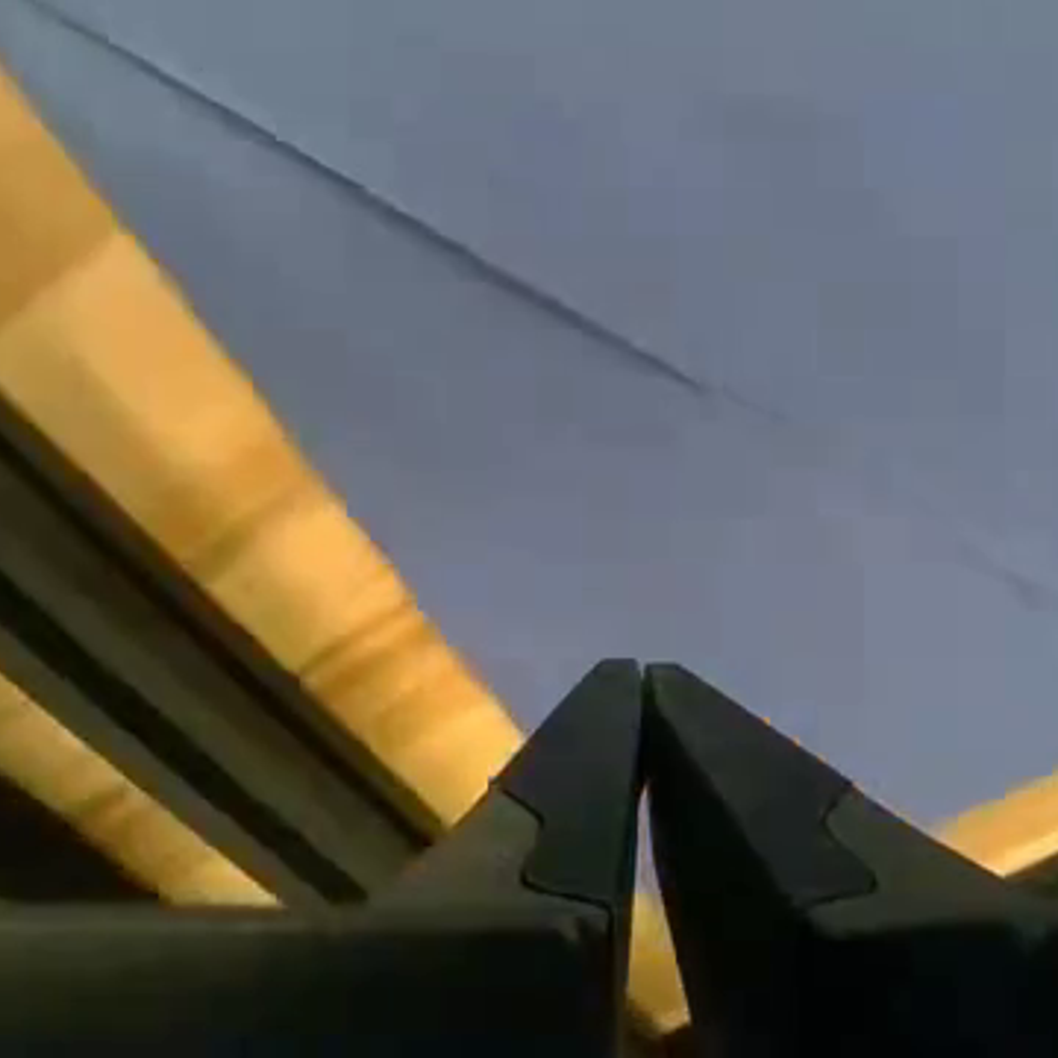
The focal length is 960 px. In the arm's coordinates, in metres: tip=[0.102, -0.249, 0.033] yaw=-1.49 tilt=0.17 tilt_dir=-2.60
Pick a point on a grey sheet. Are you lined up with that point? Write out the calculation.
Grey sheet: at (850, 351)
Going straight down, the gripper lands at: (583, 513)
Offset right in the picture ≈ 0.039 m
Offset up in the picture ≈ 0.026 m
Picture right, in the arm's axes = (cos(yaw), sin(yaw)) = (cos(-1.49), sin(-1.49)) = (0.081, -0.997)
Picture up, in the arm's axes = (-sin(yaw), cos(yaw)) = (0.997, 0.081)
Move = offset right * picture right + offset up * picture up = 0.039 * (0.081, -0.997) + 0.026 * (0.997, 0.081) = (0.029, -0.037) m
Target = tip + move = (0.102, -0.249) + (0.029, -0.037) = (0.131, -0.286) m
Length of the move = sqrt(0.029^2 + (-0.037)^2) = 0.047 m
Lined up (within 0.02 m)? 0.047 >= 0.02, so no
